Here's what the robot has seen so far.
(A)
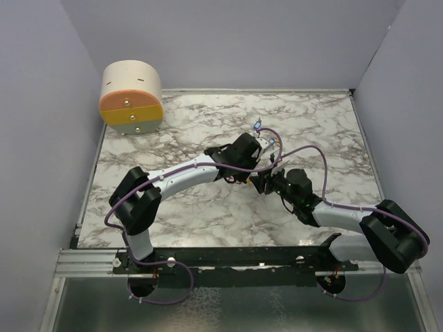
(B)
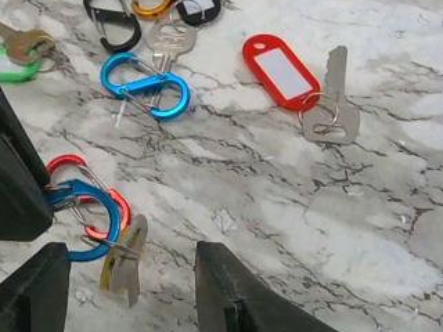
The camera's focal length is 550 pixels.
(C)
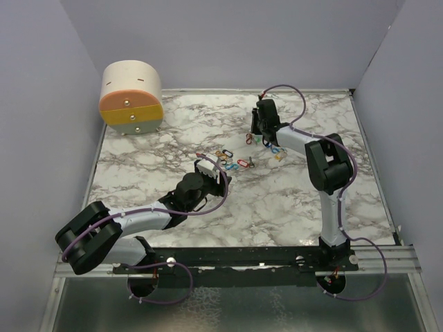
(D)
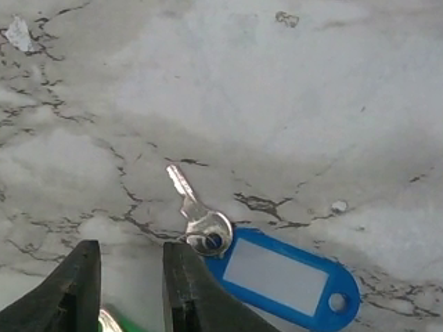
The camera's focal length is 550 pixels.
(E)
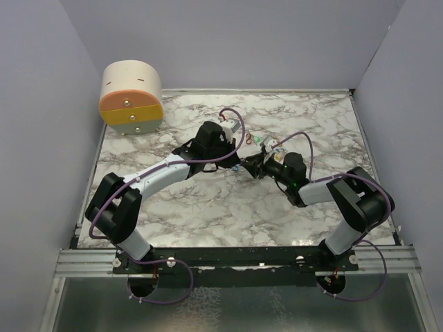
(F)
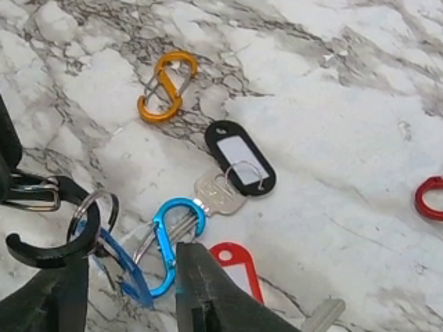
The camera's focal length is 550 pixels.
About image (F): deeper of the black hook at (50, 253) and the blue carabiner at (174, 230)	The blue carabiner
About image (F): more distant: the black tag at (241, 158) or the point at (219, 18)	The point at (219, 18)
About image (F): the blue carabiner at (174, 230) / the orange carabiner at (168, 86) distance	8.6 cm
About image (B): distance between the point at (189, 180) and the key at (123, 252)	4.4 cm
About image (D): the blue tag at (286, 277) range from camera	17.5 cm
